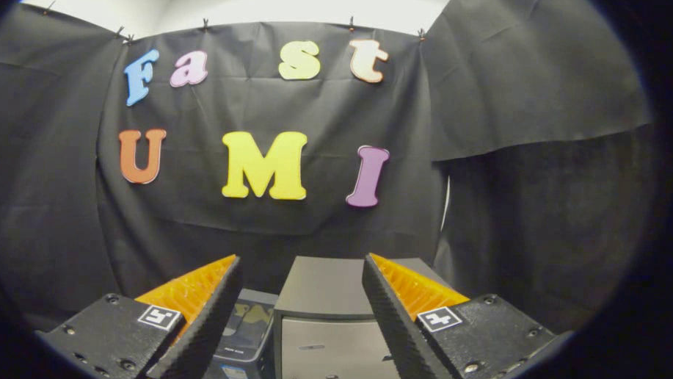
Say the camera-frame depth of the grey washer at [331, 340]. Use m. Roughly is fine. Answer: 0.40 meters.
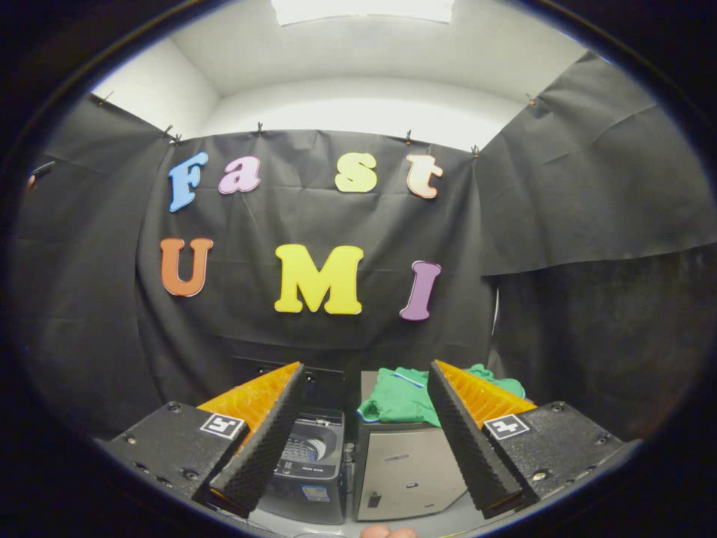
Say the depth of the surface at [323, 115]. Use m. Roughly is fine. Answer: 1.08 meters.
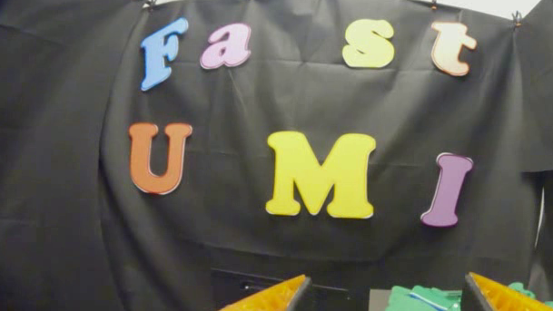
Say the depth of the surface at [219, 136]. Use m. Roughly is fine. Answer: 1.09 meters.
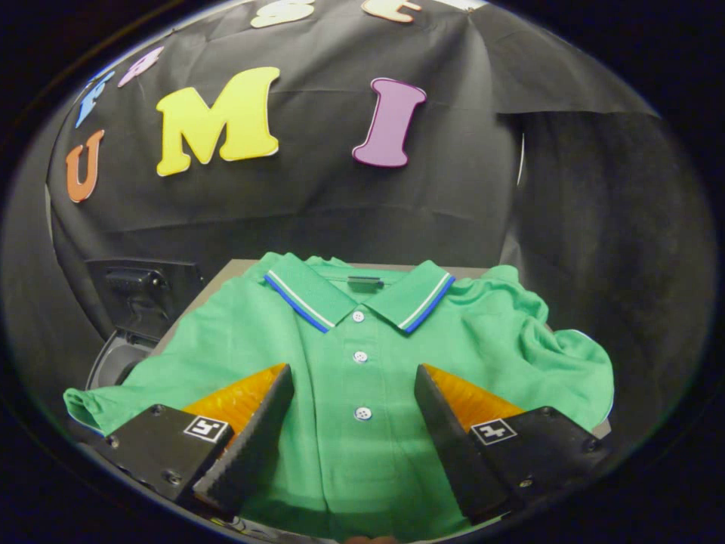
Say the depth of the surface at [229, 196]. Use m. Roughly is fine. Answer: 0.54 meters.
